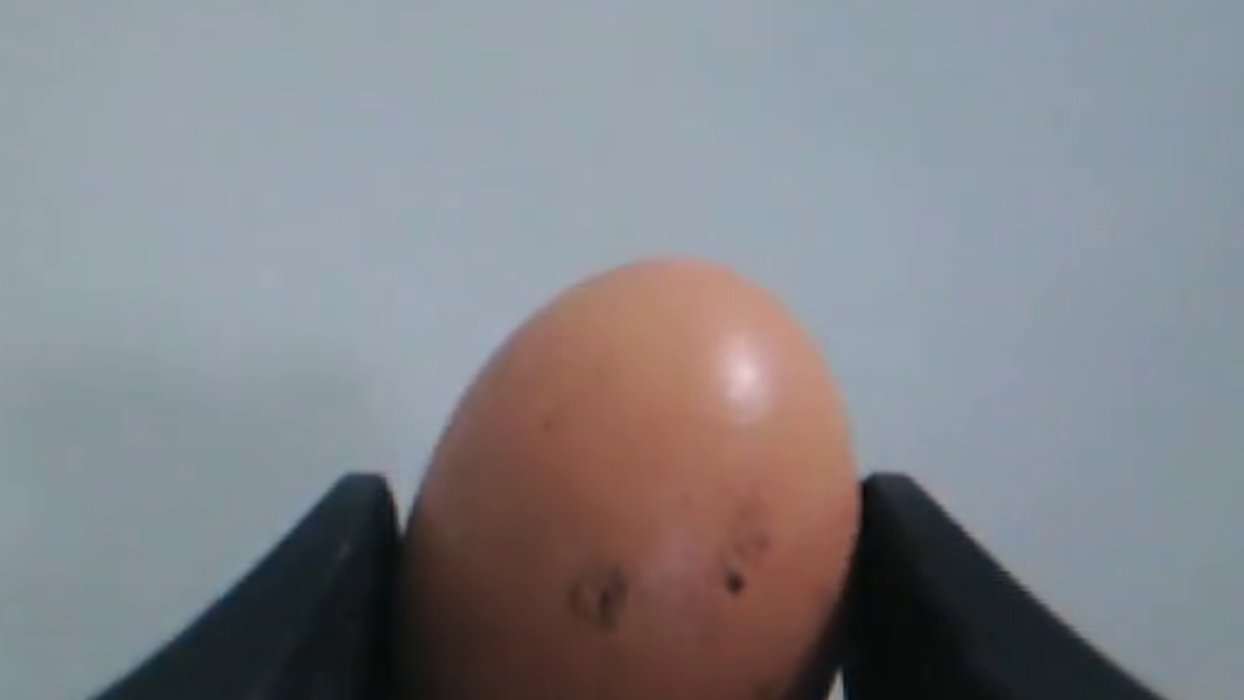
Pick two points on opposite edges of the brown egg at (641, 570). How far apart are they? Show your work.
Real size ≈ 4.0 cm
Opposite edges: (401, 570), (847, 570)
Size in the image = 847 - 401 = 446 px
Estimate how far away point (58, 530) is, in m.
0.331
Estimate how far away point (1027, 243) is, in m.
0.376
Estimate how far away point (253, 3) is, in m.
0.307
